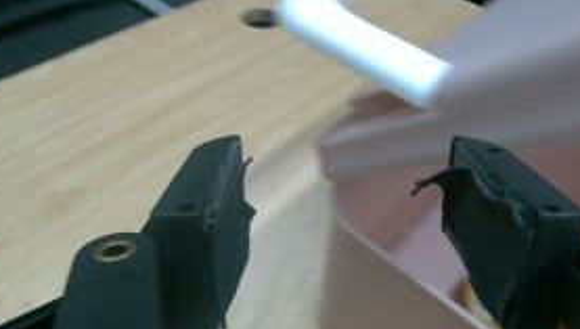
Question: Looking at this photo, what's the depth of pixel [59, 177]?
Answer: ~38 centimetres

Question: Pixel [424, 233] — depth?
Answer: ~35 centimetres

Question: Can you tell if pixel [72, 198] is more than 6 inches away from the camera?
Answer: Yes

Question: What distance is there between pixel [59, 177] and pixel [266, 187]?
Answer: ~17 centimetres

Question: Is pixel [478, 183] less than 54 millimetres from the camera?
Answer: No

